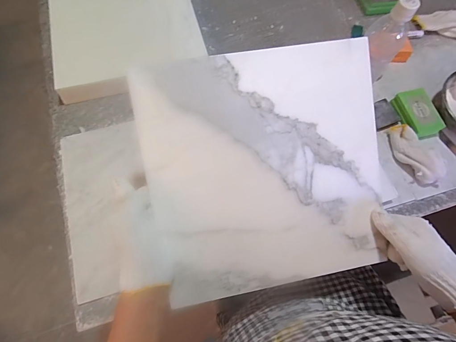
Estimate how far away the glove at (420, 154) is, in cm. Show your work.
Opposite edges: (390, 127), (439, 180)
Physical size ≈ 13.4 cm
Size in pixels = √((439 - 390)² + (180 - 127)²) = 72 px
Focal length ≈ 290 px
Distance = focal length · physical size / size in pixels = 290 · 13.4 / 72 = 54.0 cm
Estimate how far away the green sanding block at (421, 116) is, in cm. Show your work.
Opposite edges: (404, 91), (431, 136)
Physical size ≈ 10.4 cm
Size in pixels = √((431 - 404)² + (136 - 91)²) = 52 px
Distance = focal length · physical size / size in pixels = 290 · 10.4 / 52 = 58.0 cm
